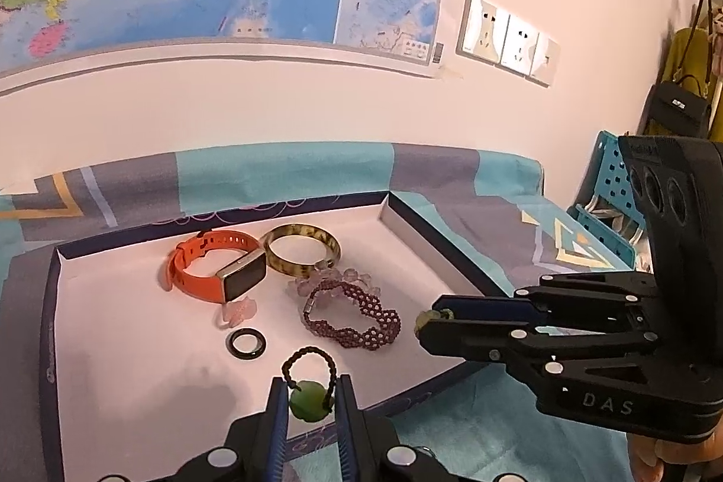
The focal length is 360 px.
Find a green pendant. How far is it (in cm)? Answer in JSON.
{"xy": [306, 400], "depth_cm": 12.6}
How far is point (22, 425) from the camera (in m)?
0.148
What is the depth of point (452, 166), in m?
0.462
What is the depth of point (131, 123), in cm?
28.3
